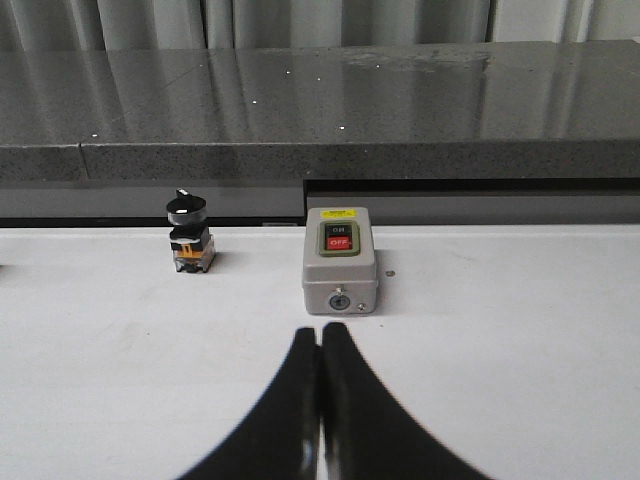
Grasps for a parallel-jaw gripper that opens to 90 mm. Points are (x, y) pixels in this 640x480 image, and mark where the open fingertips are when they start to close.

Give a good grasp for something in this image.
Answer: [[293, 263], [384, 263]]

